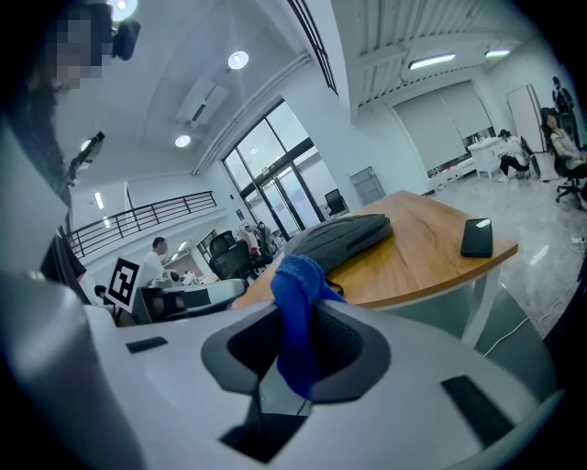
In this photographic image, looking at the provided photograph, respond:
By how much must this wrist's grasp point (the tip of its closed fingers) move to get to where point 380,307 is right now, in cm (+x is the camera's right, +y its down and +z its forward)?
(19.9, 12.2, 15.2)

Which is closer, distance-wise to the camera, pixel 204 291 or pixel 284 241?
pixel 204 291

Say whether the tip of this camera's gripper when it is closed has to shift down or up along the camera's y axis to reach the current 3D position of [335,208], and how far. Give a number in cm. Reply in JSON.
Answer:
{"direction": "up", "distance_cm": 68.8}

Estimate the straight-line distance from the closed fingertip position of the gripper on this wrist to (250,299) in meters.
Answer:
0.58

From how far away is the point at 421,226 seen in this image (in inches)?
15.49

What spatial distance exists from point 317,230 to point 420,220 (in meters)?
0.41

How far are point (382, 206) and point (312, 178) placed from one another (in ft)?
12.39

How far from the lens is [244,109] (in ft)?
11.57

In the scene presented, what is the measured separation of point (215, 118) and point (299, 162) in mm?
3615

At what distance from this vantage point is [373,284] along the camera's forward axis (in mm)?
312

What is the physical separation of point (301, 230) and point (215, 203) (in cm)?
417.2

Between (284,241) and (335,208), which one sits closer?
(335,208)

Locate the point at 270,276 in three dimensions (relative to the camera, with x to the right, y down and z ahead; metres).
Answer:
(-0.137, 0.259, 0.745)

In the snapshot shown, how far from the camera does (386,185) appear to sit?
10.477 ft

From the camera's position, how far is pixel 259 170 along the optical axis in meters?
4.92

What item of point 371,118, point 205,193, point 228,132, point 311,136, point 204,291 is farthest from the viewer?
point 205,193

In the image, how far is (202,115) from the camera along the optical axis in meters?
3.37

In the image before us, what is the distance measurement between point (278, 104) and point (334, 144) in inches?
99.40

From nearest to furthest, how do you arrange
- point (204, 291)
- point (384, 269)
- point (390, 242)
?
point (204, 291) → point (384, 269) → point (390, 242)

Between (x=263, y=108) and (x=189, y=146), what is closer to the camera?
(x=263, y=108)

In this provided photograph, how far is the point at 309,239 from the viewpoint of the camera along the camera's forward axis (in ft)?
1.54

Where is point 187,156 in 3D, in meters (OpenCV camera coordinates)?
(-4.727, -3.256, 4.794)

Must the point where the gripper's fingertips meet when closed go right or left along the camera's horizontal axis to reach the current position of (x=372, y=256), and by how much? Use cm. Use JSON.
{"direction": "right", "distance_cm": 26.6}

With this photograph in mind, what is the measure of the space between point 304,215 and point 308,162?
175.9 centimetres

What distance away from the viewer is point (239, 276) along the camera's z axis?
1339 mm

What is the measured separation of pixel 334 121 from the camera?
315.8 cm

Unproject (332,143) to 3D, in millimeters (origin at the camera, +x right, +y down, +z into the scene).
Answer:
(1047, -2403, 3417)
